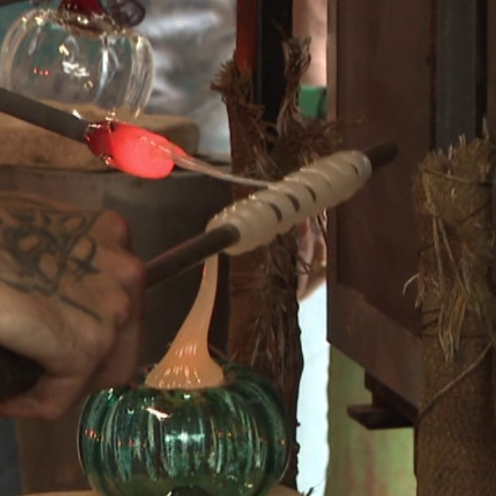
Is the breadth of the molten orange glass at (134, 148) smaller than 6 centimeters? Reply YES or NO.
YES
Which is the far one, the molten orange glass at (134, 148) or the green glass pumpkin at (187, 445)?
the molten orange glass
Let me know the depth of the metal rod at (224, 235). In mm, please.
1651 millimeters
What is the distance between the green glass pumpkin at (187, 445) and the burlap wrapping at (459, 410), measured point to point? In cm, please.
25 centimeters
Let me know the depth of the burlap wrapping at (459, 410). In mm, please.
1730 millimeters
